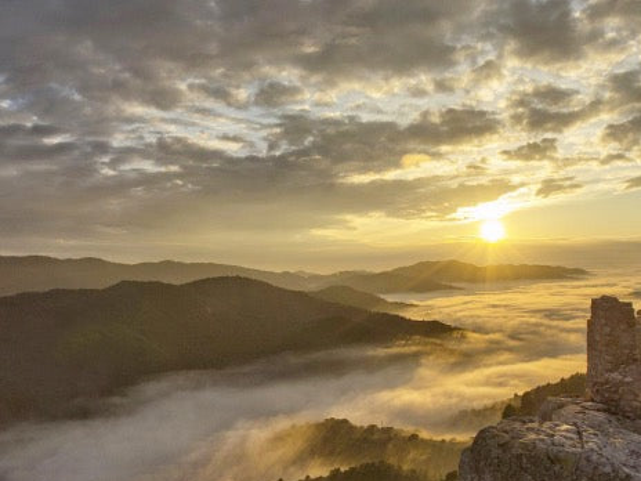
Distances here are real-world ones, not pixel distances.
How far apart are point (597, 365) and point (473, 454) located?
4.30 meters

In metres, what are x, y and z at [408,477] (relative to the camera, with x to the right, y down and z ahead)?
(10.28, 28.37, 57.88)

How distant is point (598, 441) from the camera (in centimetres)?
825

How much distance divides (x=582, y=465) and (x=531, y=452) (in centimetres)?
72

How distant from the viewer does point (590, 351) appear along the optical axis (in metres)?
11.3

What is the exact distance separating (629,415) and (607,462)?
11.5 ft

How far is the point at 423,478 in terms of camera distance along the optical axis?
56.8 meters

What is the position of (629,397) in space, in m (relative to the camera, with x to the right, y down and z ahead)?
(6.44, 3.34, 10.52)

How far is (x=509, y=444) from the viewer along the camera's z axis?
26.8 ft

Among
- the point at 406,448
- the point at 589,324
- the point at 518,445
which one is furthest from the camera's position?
the point at 406,448

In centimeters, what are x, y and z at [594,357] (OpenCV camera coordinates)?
(593, 260, 1096)

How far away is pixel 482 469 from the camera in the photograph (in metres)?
8.11

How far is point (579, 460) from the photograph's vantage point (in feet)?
25.1

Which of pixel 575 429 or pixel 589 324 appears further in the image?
pixel 589 324

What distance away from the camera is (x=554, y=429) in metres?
8.79

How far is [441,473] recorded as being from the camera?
198 ft

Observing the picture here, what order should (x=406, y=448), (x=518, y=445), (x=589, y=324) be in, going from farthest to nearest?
(x=406, y=448)
(x=589, y=324)
(x=518, y=445)

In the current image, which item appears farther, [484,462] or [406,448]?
[406,448]

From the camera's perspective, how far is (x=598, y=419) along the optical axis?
383 inches

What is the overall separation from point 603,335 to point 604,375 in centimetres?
86

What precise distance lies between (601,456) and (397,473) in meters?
57.9

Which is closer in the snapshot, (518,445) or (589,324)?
(518,445)

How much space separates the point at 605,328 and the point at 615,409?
1.72 metres
